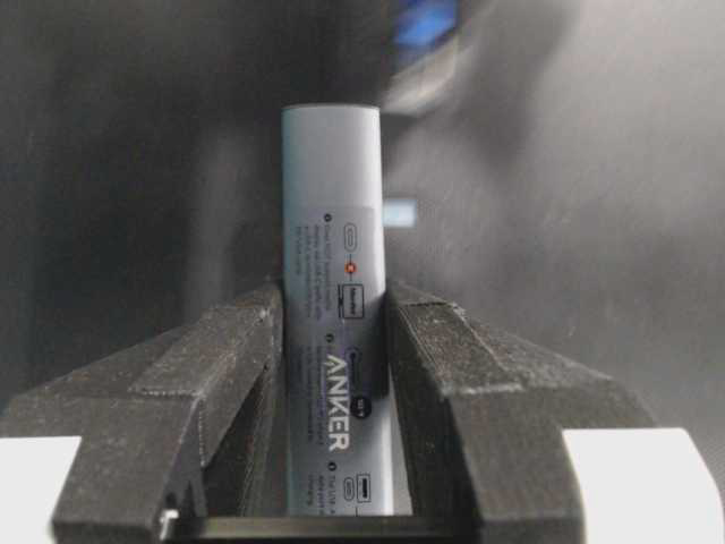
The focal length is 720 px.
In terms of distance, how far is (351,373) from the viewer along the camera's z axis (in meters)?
0.142

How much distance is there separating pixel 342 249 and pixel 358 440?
3.8 cm

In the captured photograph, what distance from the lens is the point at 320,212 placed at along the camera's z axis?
0.145m

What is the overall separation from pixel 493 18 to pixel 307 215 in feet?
0.324

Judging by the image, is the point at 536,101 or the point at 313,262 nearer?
the point at 313,262

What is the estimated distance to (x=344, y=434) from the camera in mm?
141

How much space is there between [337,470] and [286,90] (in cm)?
10.9

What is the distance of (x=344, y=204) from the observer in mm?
145

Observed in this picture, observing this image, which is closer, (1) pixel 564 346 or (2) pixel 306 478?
(2) pixel 306 478

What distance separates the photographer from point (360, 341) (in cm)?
14.3

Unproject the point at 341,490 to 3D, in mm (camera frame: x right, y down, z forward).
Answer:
(-2, 43, 140)

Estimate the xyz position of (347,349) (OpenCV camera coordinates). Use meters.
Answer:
(0.000, 0.016, 0.142)

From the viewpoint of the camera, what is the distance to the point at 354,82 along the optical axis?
204 mm

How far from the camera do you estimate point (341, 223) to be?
0.145 metres

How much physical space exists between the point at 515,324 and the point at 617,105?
7.0cm

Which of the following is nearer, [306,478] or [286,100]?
[306,478]

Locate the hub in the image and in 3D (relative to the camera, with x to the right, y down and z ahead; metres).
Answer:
(334, 217), at (-0.003, -0.010, 0.145)

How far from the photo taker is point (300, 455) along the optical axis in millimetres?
141
